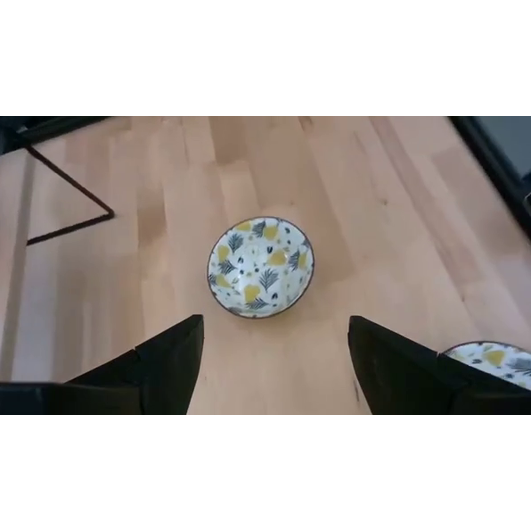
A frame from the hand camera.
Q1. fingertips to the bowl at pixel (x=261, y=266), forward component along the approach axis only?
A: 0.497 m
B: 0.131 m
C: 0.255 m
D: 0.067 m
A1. C

